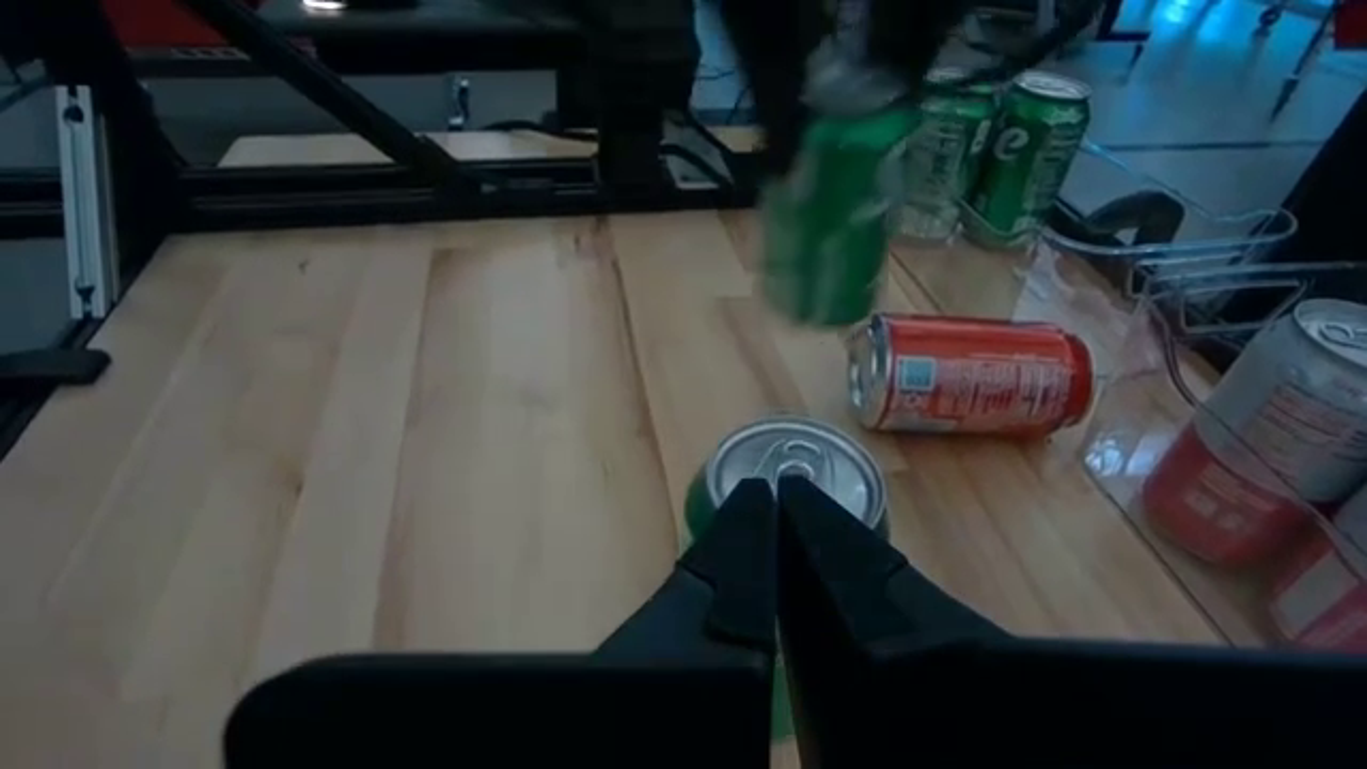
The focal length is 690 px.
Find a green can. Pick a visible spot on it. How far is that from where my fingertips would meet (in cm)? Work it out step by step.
Where the fingertips would meet: at (755, 505), depth ≈ 10.9 cm
Green can: at (1047, 114), depth ≈ 49.3 cm
Forward = object depth - fingertip depth = 49.3 - 10.9 = 38.4 cm
Right of the fingertips ≈ 24.8 cm
Down from the fingertips ≈ -21.5 cm
Distance = √(forward² + right² + down²) = √(38.4² + 24.8² + (-21.5)²) = 50.5 cm
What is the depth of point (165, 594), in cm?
30.0
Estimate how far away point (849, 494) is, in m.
0.207
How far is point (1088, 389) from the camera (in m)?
0.372
